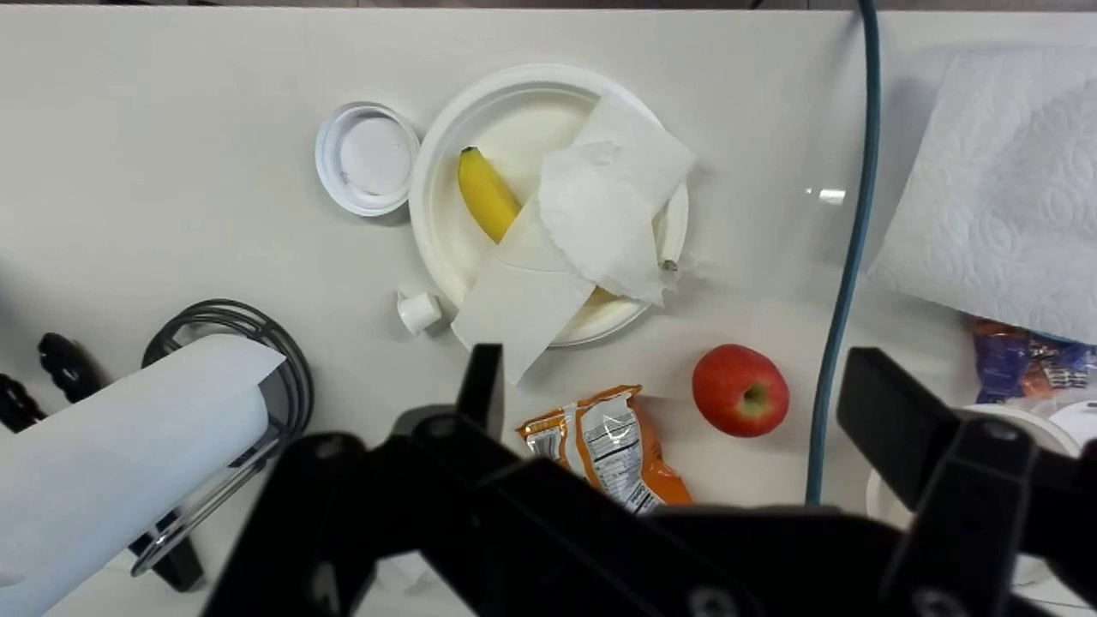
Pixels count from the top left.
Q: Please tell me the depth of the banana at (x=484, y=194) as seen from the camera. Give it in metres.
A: 0.497 metres
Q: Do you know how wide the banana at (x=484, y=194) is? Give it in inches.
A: 1.4 inches
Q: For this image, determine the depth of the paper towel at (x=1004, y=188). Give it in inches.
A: 15.9 inches
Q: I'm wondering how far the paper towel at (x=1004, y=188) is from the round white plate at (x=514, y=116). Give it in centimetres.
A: 34.5 centimetres
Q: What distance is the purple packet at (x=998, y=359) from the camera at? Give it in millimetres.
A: 480 millimetres
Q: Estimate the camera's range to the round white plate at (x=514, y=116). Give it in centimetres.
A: 50.6 centimetres
